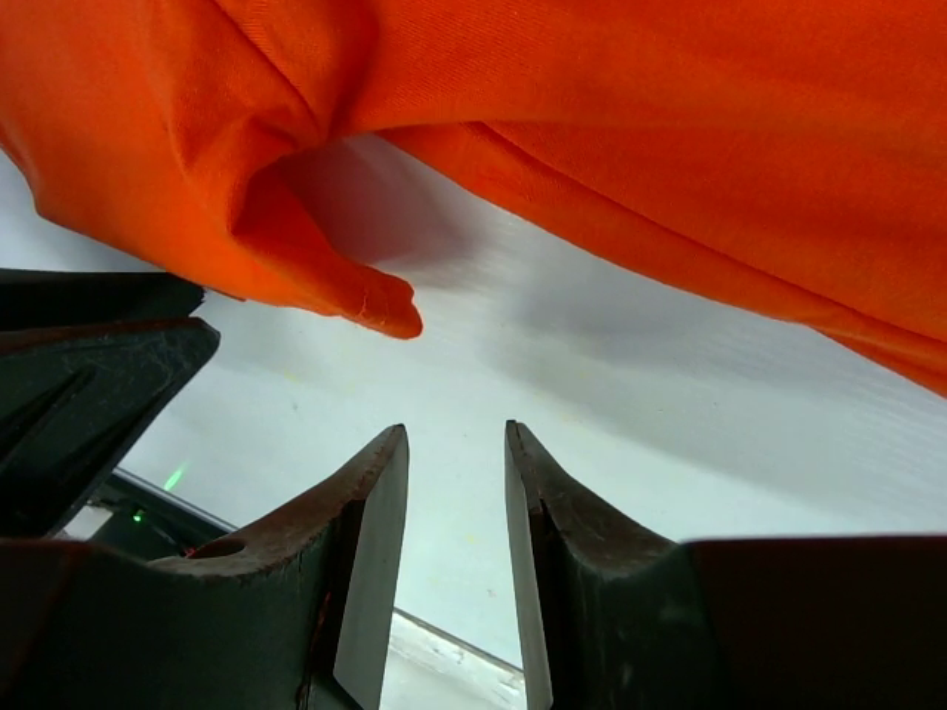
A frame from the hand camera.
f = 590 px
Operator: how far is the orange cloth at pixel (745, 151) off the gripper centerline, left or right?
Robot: 5.4 cm to the right, approximately.
